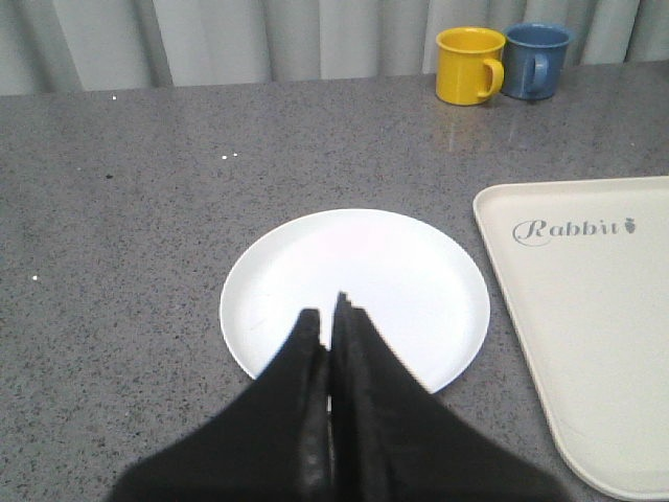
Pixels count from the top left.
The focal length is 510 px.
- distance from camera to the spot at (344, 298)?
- 12.5 cm
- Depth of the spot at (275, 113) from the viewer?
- 61.6 cm
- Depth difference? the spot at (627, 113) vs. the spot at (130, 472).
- 51.7 cm
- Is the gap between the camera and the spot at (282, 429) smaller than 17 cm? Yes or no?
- Yes
